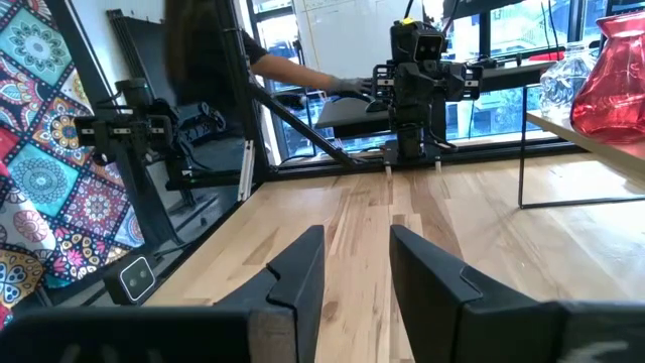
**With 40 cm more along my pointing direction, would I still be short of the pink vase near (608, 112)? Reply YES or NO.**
NO

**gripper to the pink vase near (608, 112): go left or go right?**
right

